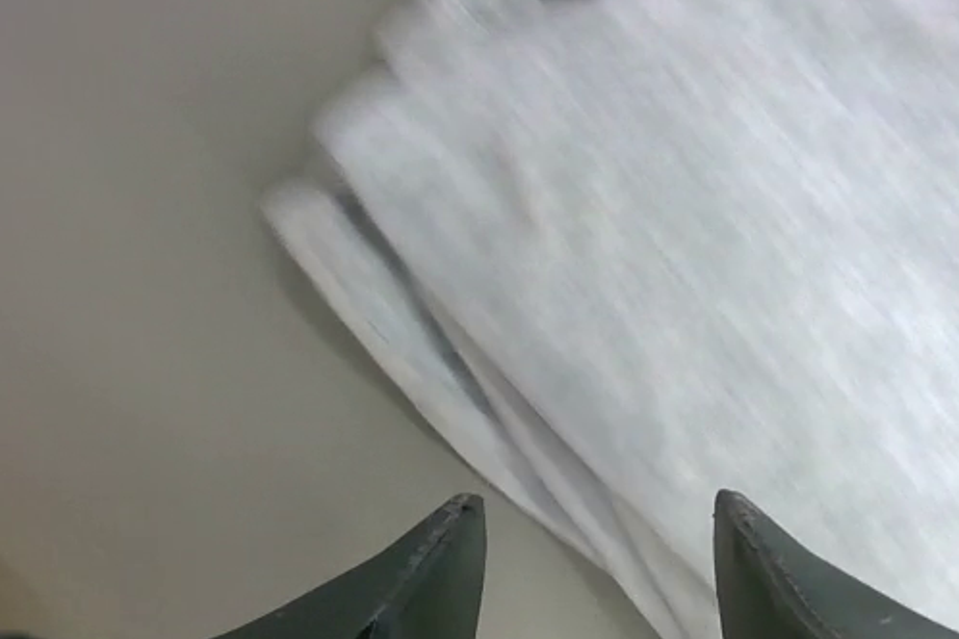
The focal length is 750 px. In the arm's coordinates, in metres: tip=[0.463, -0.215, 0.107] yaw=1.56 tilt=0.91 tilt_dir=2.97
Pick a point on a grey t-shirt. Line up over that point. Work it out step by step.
Grey t-shirt: pixel (830, 280)
Spot straight below the gripper: (554, 487)
Gap right in the picture ≈ 0.071 m
Gap up in the picture ≈ 0.056 m
Picture right, in the arm's axes = (cos(yaw), sin(yaw)) = (cos(1.56), sin(1.56)) = (0.011, 1.000)
Picture up, in the arm's axes = (-sin(yaw), cos(yaw)) = (-1.000, 0.011)
Move = gap right × picture right + gap up × picture up = 0.071 × (0.011, 1.000) + 0.056 × (-1.000, 0.011) = (-0.055, 0.072) m
Goal = tip + move = (0.463, -0.215) + (-0.055, 0.072) = (0.408, -0.143) m
Length of the move = √((-0.055)² + 0.072²) = 0.091 m
Lined up before moving (within 0.02 m)? 0.091 ≥ 0.02, so no
